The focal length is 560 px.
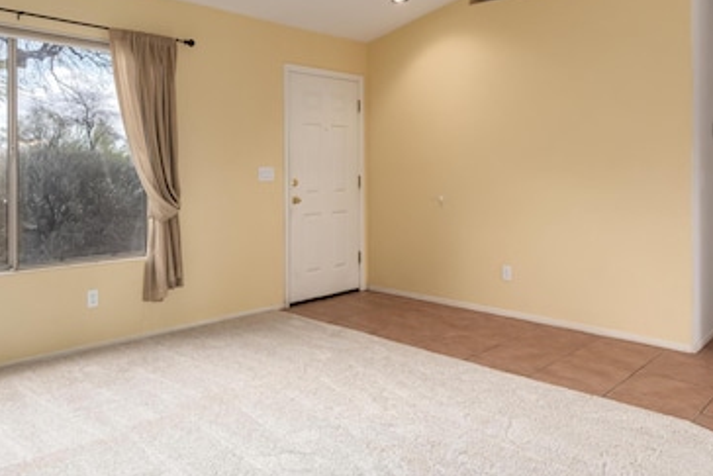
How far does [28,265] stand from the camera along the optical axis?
12.0 feet

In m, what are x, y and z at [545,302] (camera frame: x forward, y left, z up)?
(4.89, -1.52, -0.50)

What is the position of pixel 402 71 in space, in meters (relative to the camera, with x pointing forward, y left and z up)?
(5.57, -0.45, 1.69)

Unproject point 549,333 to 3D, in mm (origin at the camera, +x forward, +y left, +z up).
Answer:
(4627, -1460, -709)

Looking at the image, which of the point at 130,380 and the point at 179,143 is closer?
the point at 130,380

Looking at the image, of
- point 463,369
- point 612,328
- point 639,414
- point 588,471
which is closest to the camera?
point 588,471

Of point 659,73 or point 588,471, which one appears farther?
point 659,73

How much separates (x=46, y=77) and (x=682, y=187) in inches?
177

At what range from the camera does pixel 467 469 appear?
2558 mm

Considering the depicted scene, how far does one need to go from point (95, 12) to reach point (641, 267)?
14.4 ft

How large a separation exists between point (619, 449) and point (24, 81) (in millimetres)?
4006

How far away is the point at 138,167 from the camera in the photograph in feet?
13.1

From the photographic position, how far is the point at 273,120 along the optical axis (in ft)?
16.5

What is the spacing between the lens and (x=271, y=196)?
5.12 meters

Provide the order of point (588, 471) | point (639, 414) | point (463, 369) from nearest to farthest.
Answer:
point (588, 471) < point (639, 414) < point (463, 369)

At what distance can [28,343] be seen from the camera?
12.0 ft

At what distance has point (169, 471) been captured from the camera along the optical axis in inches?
96.2

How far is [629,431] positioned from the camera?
2.97 metres

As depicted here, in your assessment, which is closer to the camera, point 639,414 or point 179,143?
point 639,414

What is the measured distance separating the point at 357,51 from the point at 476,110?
1.51m

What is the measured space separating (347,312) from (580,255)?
200 cm

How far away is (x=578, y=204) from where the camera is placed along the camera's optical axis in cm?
463

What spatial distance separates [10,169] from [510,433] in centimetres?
335
